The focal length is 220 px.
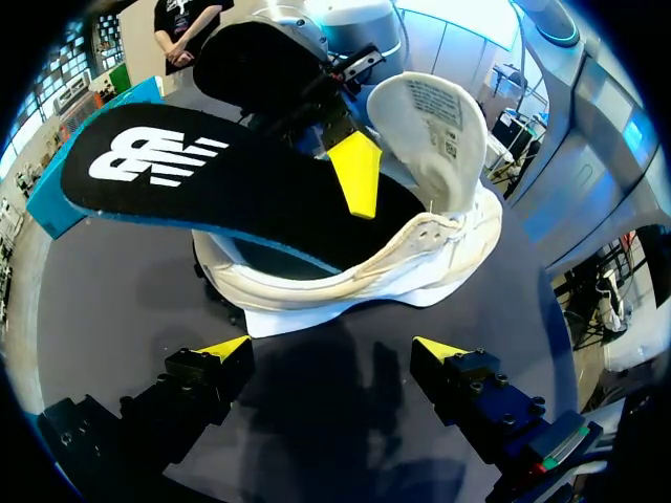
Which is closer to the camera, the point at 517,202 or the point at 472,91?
the point at 517,202

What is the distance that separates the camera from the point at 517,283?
212 mm

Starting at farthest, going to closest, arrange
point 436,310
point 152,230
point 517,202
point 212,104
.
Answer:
1. point 517,202
2. point 212,104
3. point 152,230
4. point 436,310

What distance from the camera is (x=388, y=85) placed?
8.5cm

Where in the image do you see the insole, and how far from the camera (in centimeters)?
[210,178], 6.3 centimeters

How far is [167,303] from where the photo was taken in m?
0.174

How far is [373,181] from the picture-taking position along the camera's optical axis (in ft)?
0.325

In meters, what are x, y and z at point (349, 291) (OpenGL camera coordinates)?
(0.008, -0.018, -0.115)

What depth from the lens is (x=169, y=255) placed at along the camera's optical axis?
7.85 inches

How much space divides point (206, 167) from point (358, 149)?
0.068 m

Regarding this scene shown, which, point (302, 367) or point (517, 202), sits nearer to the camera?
point (302, 367)

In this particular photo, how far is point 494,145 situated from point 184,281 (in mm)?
2373

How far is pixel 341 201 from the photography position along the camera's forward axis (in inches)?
4.13

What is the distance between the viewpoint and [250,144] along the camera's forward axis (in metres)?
0.076

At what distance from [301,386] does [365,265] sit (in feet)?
0.385

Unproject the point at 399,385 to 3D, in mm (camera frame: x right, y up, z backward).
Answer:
(56, -108, -159)

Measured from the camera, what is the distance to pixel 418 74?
7.1 centimetres

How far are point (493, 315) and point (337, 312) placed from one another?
0.174 m
